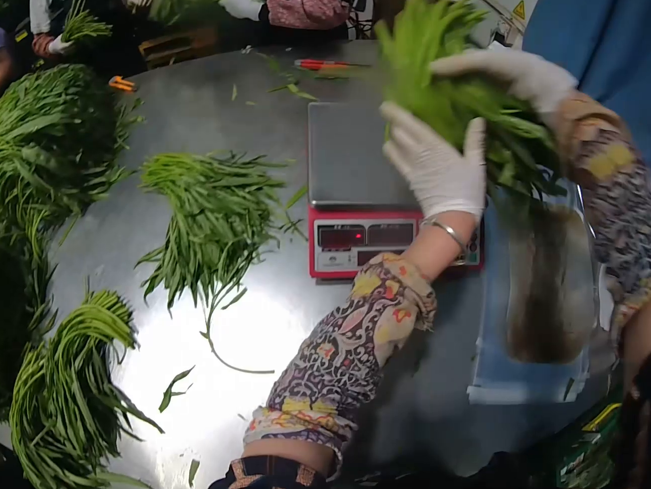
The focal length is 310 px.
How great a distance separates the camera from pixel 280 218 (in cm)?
55.2

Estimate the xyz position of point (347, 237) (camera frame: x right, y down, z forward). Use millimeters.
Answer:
(33, -10, 464)

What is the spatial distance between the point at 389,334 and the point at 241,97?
66.6cm

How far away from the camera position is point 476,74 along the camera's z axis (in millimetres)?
235

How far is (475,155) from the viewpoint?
27.1 centimetres

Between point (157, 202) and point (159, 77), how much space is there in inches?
18.49

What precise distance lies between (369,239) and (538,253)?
0.382 m

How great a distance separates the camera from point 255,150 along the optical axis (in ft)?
1.984

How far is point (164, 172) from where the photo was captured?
0.509 meters

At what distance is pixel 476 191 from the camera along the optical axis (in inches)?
10.69

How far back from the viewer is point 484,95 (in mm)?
248

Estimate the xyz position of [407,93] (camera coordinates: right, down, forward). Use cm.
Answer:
(8.5, -14.8, 27.2)

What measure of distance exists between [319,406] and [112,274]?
0.489 metres

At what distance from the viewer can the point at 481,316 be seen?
480 millimetres

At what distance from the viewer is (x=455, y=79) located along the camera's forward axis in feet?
0.797

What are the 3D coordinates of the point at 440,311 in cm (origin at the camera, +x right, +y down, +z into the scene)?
(19.3, 11.1, 48.1)

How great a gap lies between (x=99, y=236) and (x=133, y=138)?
0.271 metres

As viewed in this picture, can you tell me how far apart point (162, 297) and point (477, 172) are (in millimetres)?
505
